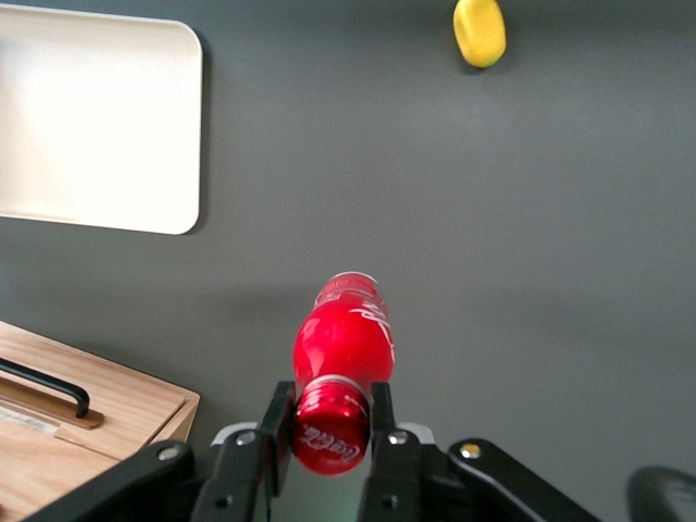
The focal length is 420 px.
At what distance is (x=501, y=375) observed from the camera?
0.594 m

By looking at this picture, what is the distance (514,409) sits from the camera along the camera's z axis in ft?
1.979

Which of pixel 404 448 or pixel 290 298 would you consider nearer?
pixel 404 448

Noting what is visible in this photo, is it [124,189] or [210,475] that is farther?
[124,189]

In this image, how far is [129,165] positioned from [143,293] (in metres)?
0.174

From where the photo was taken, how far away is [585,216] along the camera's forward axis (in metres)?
0.548

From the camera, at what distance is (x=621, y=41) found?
506 millimetres

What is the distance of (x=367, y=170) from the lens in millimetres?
545

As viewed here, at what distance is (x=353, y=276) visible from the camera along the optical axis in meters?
0.272

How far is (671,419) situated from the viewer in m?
0.599

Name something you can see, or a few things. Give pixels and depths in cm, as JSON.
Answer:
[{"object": "bottle", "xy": [345, 343], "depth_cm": 17.9}]

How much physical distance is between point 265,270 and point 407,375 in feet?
0.815

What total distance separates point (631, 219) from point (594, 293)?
0.108m

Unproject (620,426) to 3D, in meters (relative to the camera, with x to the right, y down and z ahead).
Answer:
(0.390, 0.241, 0.604)

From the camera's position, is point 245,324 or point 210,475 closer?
point 210,475

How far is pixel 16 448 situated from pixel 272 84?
1.646 feet

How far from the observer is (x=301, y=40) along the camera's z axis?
517 millimetres

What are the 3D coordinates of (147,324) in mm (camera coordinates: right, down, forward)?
(-291, 89, 591)
